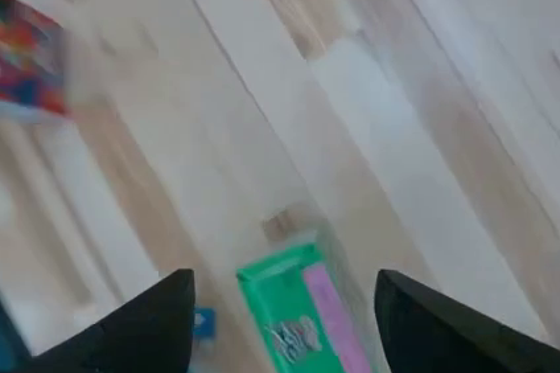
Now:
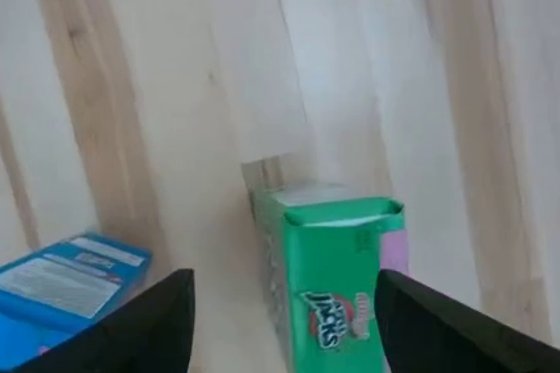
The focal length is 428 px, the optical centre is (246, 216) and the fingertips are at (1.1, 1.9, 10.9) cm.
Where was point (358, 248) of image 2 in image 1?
[287, 284]
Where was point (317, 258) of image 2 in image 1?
[270, 299]
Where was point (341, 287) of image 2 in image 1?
[289, 314]
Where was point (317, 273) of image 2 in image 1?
[274, 308]
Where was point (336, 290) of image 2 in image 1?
[285, 317]
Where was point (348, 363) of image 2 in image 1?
[313, 369]
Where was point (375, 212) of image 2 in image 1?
[296, 255]
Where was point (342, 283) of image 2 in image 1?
[289, 311]
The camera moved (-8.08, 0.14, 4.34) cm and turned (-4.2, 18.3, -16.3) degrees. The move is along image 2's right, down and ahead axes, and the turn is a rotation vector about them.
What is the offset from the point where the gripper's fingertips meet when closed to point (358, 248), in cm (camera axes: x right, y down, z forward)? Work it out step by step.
Same point in image 1: (287, 284)
Lens distortion: small
Without the rotation = (287, 284) rotated by (4.2, -18.3, 16.3) degrees = (134, 243)
Disparity in x = 134 − 358 = -224 px
Pixels from centre = 134 − 246 = -112 px
Depth = (focal length × move right − pixels from centre × move ahead) / disparity = (428 × (-8.08) − (-112) × 4.34) / (-224) = (-3458.24 − (-486.08)) / (-224) = -2972.16 / (-224) = 13.3 cm
Right of the camera = (x − centre x) × depth / focal length = (358 − 246) × 13.3 / 428 = 3.5 cm
Down from the camera = (y − centre y) × depth / focal length = (248 − 216) × 13.3 / 428 = 1.0 cm
Offset = (right, down, depth) − fingertips = (3.5, 1.0, 13.3) − (1.1, 1.9, 10.9) = (2.4, -0.9, 2.4) cm
Between the fingers? no
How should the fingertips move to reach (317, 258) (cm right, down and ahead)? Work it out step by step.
Same point in image 1: (270, 299)
Lens distortion: small
Without the rotation = (270, 299) rotated by (4.2, -18.3, 16.3) degrees = (112, 253)
Disparity in x = 112 − 317 = -205 px
Pixels from centre = 112 − 246 = -134 px
Depth = (focal length × move right − pixels from centre × move ahead) / disparity = (428 × (-8.08) − (-134) × 4.34) / (-205) = (-3458.24 − (-581.56)) / (-205) = -2876.68 / (-205) = 14.0 cm
Right of the camera = (x − centre x) × depth / focal length = (317 − 246) × 14.0 / 428 = 2.3 cm
Down from the camera = (y − centre y) × depth / focal length = (258 − 216) × 14.0 / 428 = 1.4 cm
Offset = (right, down, depth) − fingertips = (2.3, 1.4, 14.0) − (1.1, 1.9, 10.9) = (1.2, -0.5, 3.1) cm
Between the fingers? no
